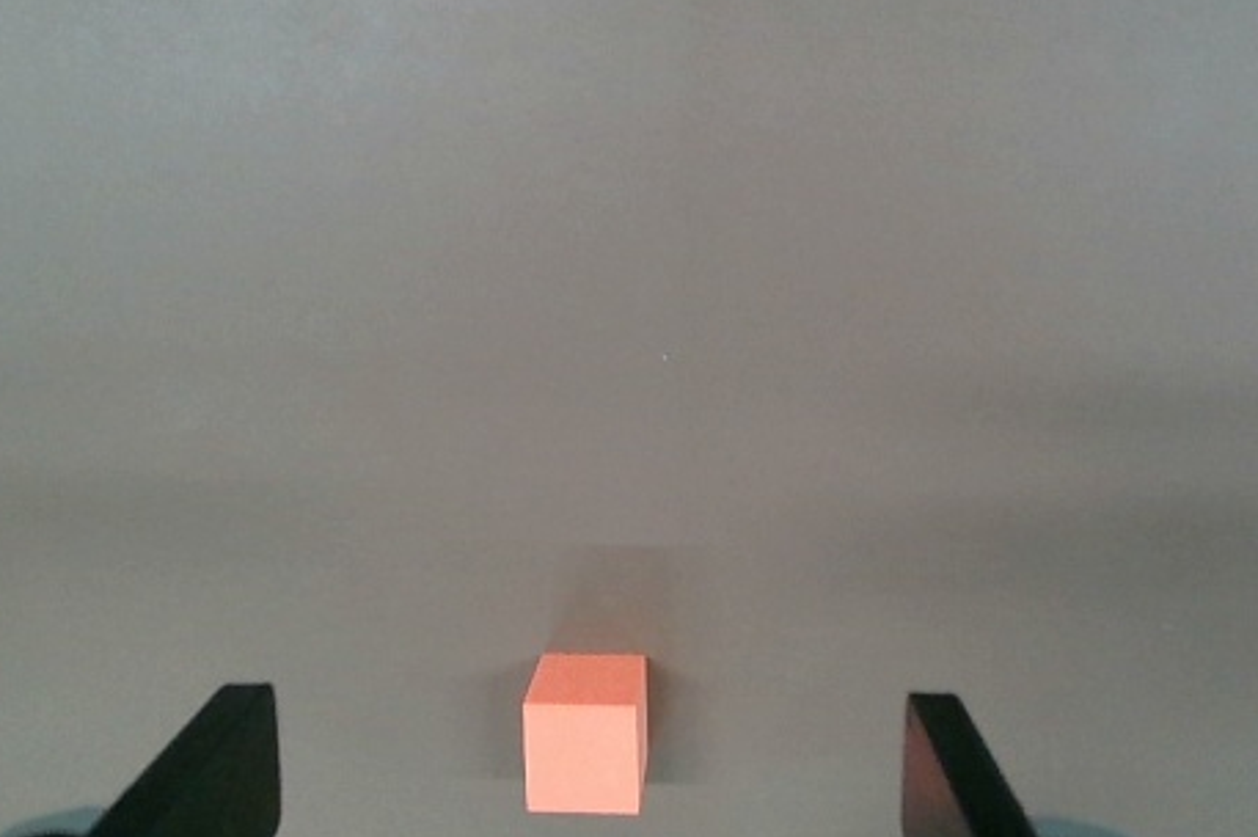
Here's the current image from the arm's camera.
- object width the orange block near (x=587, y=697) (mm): 64
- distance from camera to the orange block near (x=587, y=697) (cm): 56.9
